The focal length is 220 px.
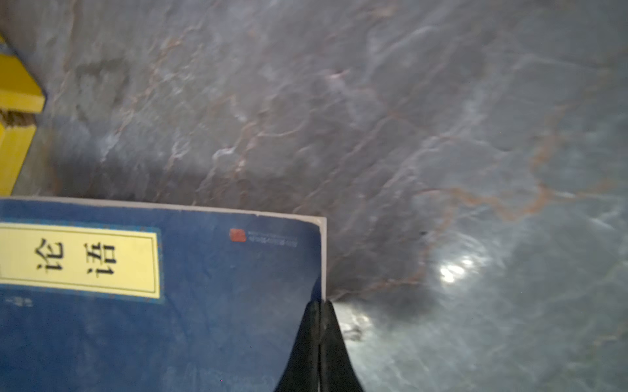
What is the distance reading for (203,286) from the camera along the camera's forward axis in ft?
0.333

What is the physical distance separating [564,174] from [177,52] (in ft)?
0.532

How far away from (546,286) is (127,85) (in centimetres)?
20.5

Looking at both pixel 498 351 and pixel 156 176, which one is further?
pixel 156 176

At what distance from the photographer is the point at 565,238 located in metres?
0.076

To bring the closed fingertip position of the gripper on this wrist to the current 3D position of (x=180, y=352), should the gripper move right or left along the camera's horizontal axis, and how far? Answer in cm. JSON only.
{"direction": "left", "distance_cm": 6.4}

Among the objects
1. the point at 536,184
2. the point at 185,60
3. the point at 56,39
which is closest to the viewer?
the point at 536,184

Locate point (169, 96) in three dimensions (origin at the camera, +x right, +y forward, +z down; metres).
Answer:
(-0.073, 0.110, -0.043)

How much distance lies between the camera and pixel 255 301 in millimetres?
99

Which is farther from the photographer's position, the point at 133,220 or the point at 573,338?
the point at 133,220

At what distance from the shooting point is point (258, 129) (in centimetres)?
10.0

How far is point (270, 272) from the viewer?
98 mm

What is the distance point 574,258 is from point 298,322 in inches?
4.13

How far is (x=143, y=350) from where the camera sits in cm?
10.8

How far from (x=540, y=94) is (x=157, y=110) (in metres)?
0.161

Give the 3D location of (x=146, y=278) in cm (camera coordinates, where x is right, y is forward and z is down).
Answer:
(-8.2, 10.6, 4.0)

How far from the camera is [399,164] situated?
0.086 metres

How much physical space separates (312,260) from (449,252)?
0.055 meters

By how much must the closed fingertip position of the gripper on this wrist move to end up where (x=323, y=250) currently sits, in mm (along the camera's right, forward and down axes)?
(4, 3, -25)

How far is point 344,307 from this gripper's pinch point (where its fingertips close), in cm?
1.6

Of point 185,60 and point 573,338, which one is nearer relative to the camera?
point 573,338

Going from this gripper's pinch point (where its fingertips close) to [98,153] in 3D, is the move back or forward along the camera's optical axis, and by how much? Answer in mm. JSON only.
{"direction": "forward", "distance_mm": 35}

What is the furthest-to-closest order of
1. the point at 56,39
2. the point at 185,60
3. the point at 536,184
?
the point at 56,39, the point at 185,60, the point at 536,184

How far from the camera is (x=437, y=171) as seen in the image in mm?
83

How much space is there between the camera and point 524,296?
0.269 feet

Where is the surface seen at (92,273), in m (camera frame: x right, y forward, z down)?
(-0.112, 0.110, 0.040)

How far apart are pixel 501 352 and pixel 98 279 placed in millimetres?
184
